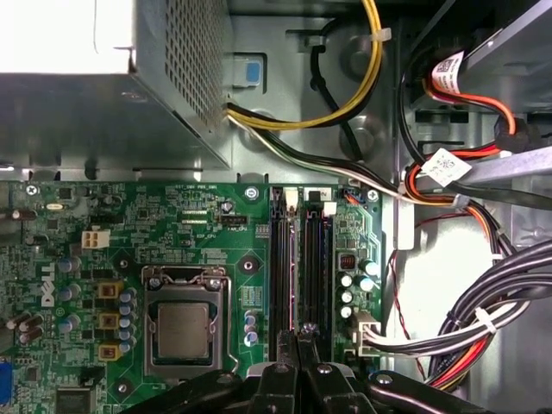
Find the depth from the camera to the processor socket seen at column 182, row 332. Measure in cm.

Roughly 20.0cm.

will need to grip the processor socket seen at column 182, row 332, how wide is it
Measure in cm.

Looks like 3.0cm.

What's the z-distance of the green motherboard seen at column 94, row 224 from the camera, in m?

Looks like 0.205m.

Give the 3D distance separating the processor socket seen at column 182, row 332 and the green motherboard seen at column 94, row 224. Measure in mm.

It's about 84mm.

